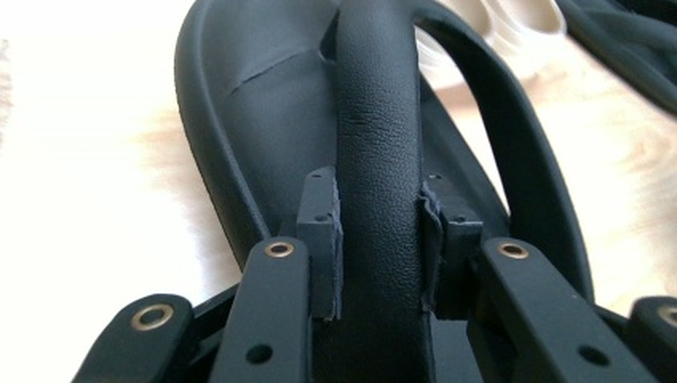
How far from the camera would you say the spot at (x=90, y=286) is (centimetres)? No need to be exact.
~16 cm
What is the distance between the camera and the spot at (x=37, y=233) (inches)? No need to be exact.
~6 in
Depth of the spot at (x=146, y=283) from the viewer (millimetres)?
~168 mm
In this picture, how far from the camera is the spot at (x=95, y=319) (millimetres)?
~156 mm
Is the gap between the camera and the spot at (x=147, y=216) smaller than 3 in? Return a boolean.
False
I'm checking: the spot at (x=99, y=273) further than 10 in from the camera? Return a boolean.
False
